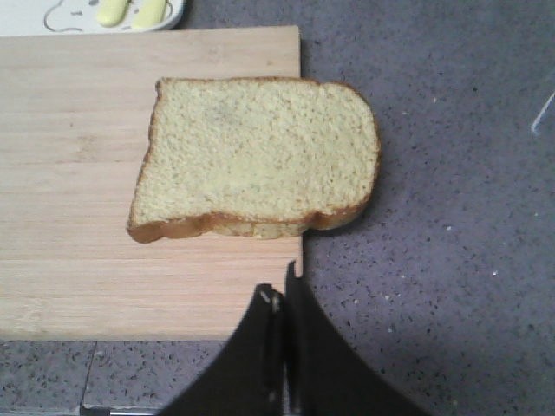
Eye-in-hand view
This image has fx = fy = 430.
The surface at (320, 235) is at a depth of 26.2 cm.
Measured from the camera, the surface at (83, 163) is 28.0 cm away.
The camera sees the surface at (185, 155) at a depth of 25.8 cm.
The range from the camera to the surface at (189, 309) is 22.6 cm.
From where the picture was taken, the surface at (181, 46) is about 33.3 cm away.
